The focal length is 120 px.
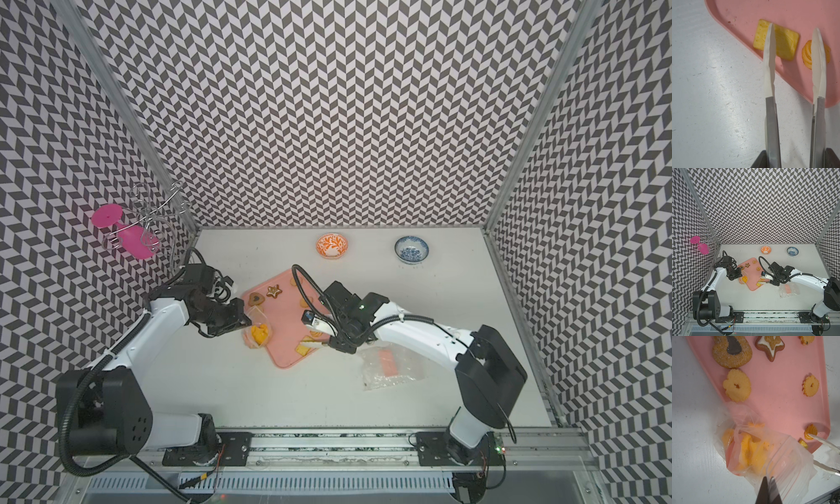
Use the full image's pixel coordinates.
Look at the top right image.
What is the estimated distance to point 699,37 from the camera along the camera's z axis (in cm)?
18.9

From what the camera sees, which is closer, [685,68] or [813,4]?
[813,4]

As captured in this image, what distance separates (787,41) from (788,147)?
0.145 meters

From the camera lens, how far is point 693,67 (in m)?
0.192

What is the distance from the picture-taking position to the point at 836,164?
63 millimetres

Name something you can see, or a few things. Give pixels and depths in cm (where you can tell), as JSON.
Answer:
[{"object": "square cracker", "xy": [777, 40]}, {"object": "swirl", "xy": [806, 53], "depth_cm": 15.4}]

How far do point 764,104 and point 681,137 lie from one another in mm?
123

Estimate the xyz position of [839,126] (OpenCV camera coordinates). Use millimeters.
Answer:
(131, 63, 164)

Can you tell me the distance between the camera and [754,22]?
175mm

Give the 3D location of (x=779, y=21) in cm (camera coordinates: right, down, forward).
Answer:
(3.4, -8.2, 16.8)

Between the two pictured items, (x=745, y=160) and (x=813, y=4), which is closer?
(x=813, y=4)

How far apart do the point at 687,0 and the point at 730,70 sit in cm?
9.6

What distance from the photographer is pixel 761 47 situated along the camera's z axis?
0.165 meters

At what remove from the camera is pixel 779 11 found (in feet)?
0.551

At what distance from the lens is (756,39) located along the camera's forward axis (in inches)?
6.55

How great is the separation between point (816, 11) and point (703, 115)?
21.1 cm

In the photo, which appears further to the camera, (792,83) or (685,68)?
(685,68)

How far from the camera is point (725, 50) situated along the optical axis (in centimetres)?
18.5
